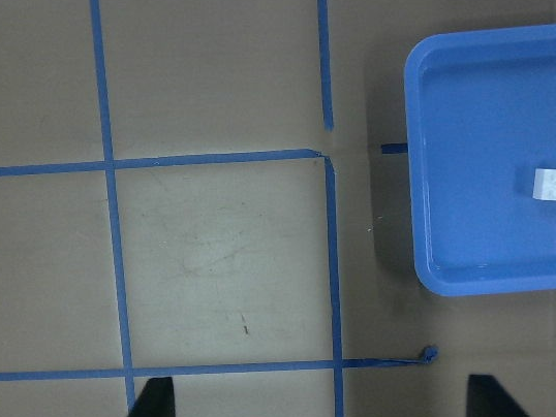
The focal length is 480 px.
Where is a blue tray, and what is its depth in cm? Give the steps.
Position in the image: (506, 103)
Opposite edges: (508, 29), (522, 290)
Size in pixels = sqrt((522 - 508)^2 + (290 - 29)^2) = 261 px
True size ≈ 26.6 cm
Depth = focal length * true size / size in pixels = 480 * 26.6 / 261 = 48.9 cm
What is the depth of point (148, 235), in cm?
53.3
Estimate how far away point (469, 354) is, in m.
0.538
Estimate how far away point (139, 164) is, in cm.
52.4
